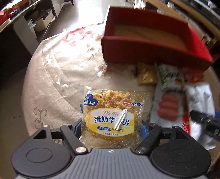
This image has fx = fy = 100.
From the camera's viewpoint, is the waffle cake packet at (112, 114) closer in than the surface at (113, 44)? Yes.
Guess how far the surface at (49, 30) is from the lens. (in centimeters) That's 57.2 cm.
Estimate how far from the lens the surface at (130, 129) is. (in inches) 4.5 in, roughly.
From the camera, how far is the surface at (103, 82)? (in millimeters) 198 mm, roughly.
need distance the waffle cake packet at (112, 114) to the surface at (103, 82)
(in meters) Roughly 0.094 m in a straight line.
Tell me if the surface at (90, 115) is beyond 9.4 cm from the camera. Yes.
